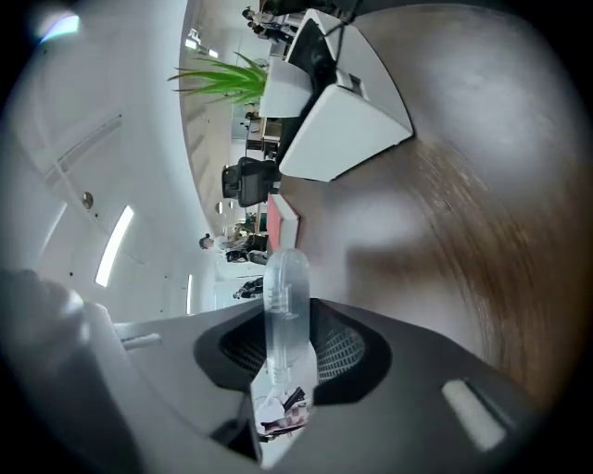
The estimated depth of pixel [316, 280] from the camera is 29.1 centimeters.
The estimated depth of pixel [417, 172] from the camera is 9.9 centimeters.
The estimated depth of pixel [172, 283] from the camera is 360.6 centimeters.
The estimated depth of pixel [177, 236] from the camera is 373.3 centimeters.
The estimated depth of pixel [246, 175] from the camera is 124.4 centimeters.
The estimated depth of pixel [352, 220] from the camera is 18.8 centimeters.
